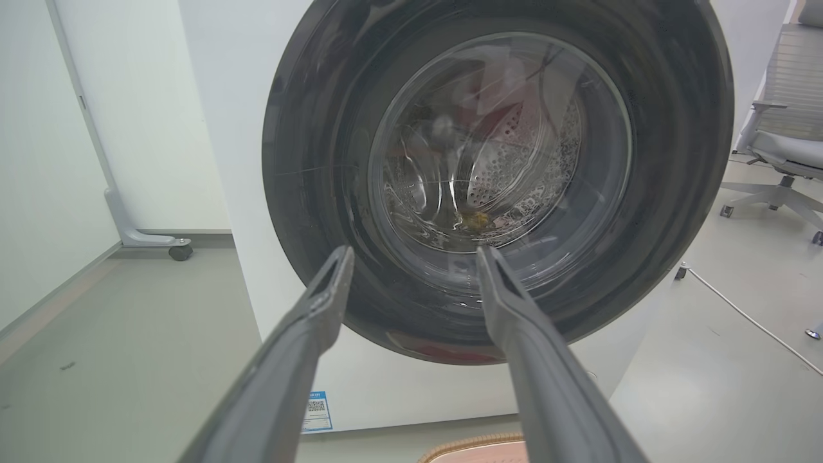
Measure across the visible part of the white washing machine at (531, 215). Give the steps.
Physical size ≈ 53.7 cm
Endpoints: (229, 215), (705, 215)
Apparent size = 705 - 229 = 476 px
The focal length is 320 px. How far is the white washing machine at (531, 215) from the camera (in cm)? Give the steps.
Depth = focal length × physical size / apparent size = 320 × 53.7 / 476 = 36.1 cm
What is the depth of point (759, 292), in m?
1.04
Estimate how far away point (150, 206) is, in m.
0.96
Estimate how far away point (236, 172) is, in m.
0.31
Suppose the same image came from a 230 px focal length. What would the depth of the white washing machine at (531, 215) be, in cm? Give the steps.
Depth = focal length × physical size / apparent size = 230 × 53.7 / 476 = 25.9 cm
